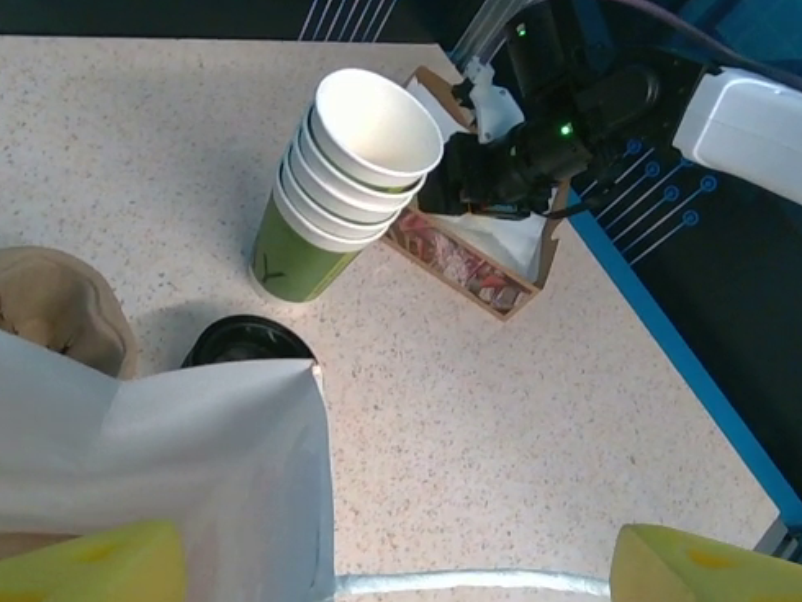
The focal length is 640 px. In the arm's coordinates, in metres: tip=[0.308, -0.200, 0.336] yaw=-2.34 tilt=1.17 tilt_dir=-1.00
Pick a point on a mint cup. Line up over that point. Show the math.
Mint cup: pixel (295, 260)
Going straight down, the gripper lands: below the picture
Error right in the picture ≈ 0.050 m
Error up in the picture ≈ 0.277 m
Picture right, in the arm's axes = (cos(yaw), sin(yaw)) = (cos(-2.34), sin(-2.34)) = (-0.696, -0.718)
Picture up, in the arm's axes = (-sin(yaw), cos(yaw)) = (0.718, -0.696)
Move = error right * picture right + error up * picture up = 0.050 * (-0.696, -0.718) + 0.277 * (0.718, -0.696) = (0.164, -0.229) m
Goal = tip + move = (0.308, -0.200) + (0.164, -0.229) = (0.472, -0.429) m
Length of the move = sqrt(0.164^2 + (-0.229)^2) = 0.282 m
Already lined up (within 0.02 m)? 0.282 >= 0.02, so no
